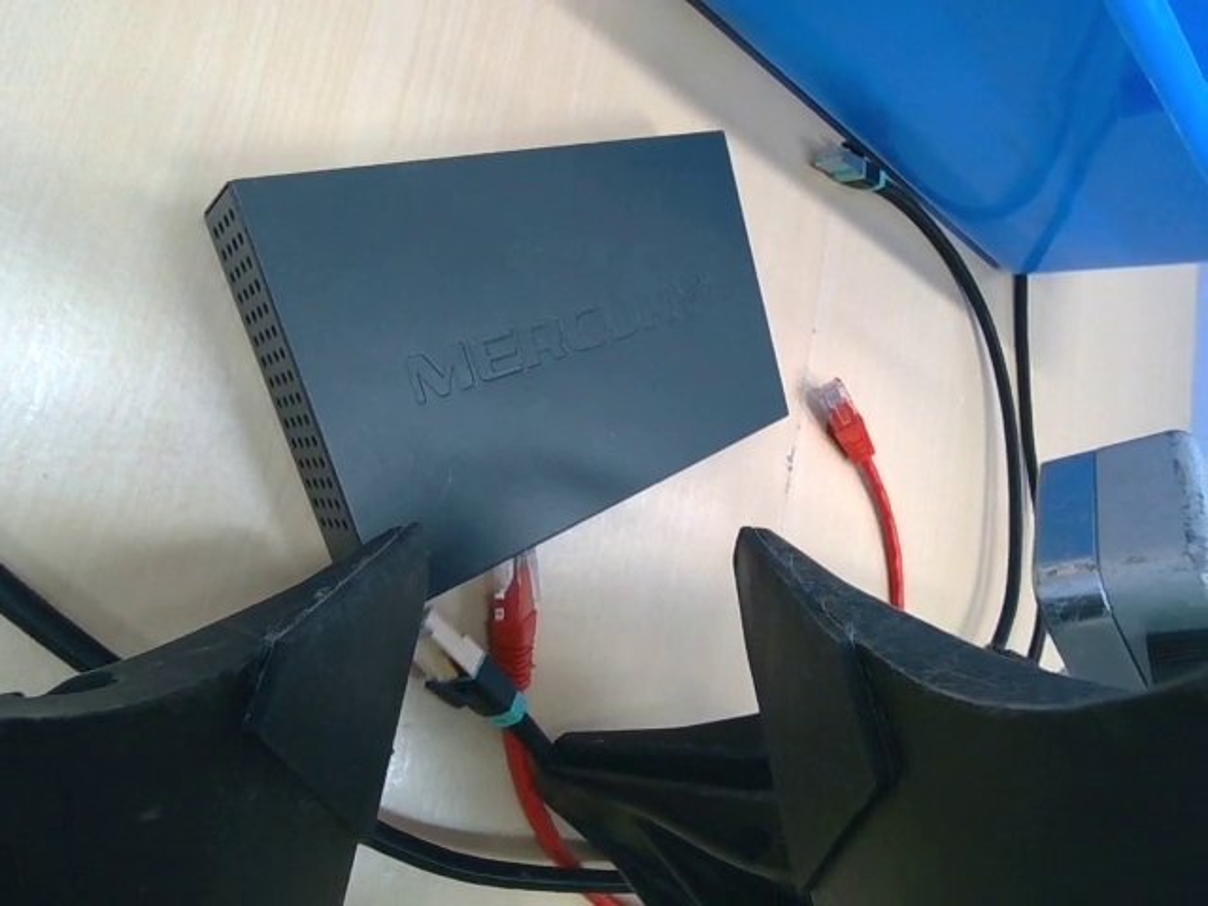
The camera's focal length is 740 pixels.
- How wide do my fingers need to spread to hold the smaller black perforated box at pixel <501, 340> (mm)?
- ~97 mm
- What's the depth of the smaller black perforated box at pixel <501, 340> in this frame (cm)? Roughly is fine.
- ~18 cm
